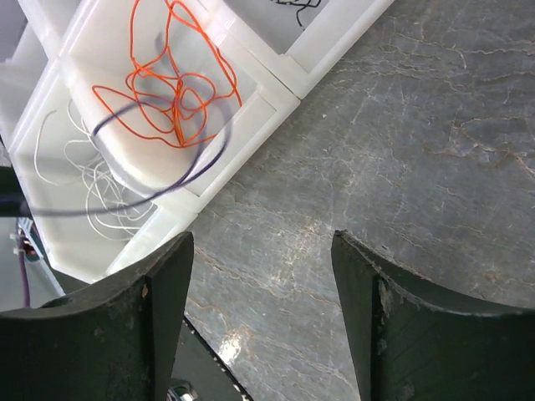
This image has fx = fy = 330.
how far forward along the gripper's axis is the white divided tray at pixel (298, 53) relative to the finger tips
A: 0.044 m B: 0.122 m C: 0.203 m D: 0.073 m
B
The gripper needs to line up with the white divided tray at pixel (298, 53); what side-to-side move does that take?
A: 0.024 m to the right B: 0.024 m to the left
A
